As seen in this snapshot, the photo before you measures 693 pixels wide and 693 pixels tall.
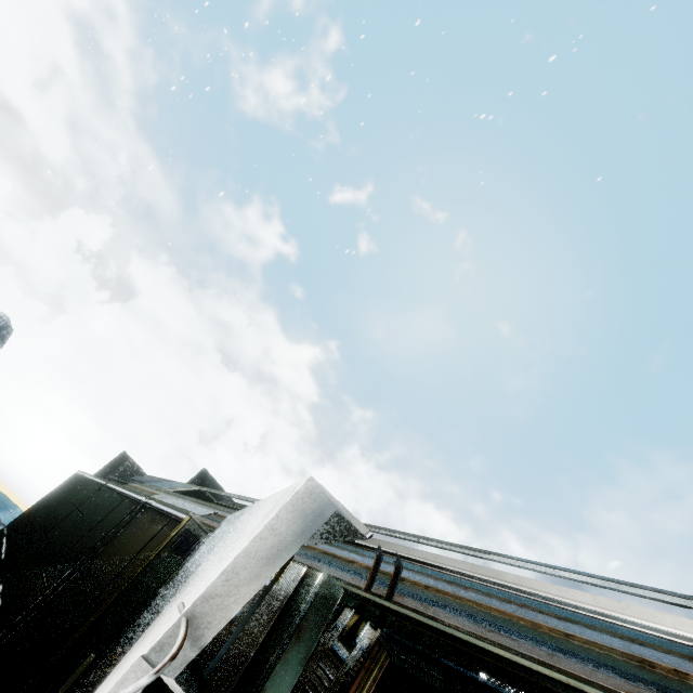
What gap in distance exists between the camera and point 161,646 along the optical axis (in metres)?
1.15

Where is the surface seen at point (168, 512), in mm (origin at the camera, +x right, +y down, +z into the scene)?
(-1687, 1574, 3281)

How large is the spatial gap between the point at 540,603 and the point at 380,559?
0.80 m

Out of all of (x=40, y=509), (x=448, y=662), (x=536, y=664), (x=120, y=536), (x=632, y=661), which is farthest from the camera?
(x=40, y=509)

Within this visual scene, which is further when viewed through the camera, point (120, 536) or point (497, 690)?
point (497, 690)

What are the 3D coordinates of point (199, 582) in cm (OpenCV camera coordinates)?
(-57, 92, 135)

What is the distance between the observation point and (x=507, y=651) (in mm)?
1216

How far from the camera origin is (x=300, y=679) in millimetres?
1634

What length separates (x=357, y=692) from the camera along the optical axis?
1518mm

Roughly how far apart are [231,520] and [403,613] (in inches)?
41.6

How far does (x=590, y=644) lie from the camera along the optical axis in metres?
1.36

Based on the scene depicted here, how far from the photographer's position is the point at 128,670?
1177 millimetres

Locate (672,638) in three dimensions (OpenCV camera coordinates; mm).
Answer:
(1906, 1704, 2023)

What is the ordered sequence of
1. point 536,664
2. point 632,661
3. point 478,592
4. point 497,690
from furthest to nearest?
point 497,690 → point 478,592 → point 632,661 → point 536,664

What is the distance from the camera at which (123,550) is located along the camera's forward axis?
3.10 metres

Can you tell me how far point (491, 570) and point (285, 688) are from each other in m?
3.78

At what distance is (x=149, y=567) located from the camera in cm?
276

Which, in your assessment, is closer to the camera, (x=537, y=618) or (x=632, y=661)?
(x=632, y=661)

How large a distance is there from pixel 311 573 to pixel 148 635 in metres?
0.79

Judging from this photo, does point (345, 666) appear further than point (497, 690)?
No

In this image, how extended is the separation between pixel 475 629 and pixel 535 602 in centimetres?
47

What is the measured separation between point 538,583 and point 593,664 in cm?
344

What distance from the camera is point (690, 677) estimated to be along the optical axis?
117 centimetres
